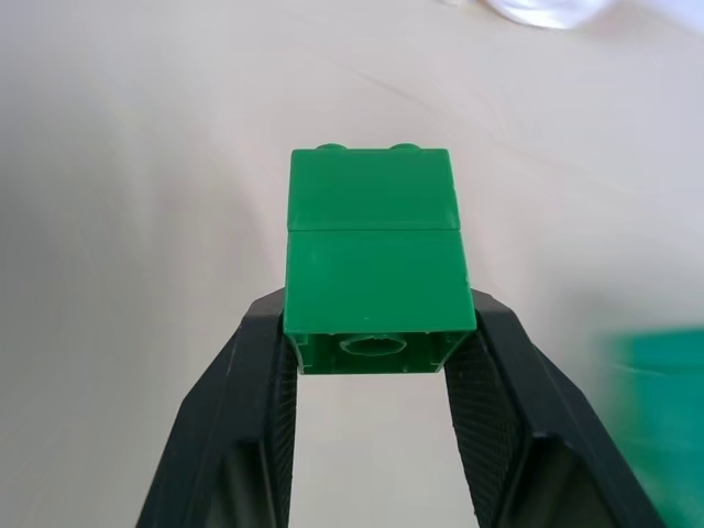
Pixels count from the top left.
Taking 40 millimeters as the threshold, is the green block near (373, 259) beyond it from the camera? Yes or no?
yes
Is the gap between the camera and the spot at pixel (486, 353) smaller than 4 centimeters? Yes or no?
no
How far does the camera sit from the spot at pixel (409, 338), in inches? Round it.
approximately 3 inches
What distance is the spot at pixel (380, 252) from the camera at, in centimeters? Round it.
approximately 8 centimeters
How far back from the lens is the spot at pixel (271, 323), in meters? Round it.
approximately 0.08 meters
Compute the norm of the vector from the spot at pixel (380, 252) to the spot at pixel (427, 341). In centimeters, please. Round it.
approximately 2 centimeters
